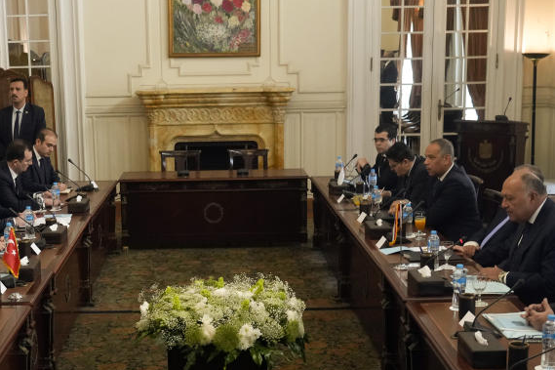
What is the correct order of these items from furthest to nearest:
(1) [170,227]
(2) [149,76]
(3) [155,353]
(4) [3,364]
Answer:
(2) [149,76] > (1) [170,227] > (3) [155,353] > (4) [3,364]

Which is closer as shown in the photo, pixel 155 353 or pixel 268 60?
pixel 155 353

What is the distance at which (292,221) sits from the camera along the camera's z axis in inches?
339

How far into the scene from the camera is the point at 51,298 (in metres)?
5.15

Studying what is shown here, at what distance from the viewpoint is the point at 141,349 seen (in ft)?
19.2

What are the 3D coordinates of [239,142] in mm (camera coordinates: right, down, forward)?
(-469, -526, 10331)

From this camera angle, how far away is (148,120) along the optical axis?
1007cm

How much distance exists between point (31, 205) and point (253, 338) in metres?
3.51

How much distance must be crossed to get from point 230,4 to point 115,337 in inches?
205

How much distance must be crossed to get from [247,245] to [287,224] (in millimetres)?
464

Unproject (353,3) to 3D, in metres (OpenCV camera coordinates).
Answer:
(0.90, -2.17, 10.17)

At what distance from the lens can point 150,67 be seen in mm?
10125

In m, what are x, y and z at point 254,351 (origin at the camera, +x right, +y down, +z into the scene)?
(-0.12, 0.86, 4.38)

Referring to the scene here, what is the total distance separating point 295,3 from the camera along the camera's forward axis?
401 inches

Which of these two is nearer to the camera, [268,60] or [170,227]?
[170,227]

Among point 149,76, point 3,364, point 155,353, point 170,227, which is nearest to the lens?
point 3,364

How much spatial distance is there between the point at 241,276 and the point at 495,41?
5064mm

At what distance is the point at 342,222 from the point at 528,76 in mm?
4809

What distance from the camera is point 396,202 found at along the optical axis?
20.1 ft

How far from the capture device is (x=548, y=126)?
416 inches

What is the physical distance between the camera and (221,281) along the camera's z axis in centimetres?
462

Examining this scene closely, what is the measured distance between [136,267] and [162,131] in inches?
105
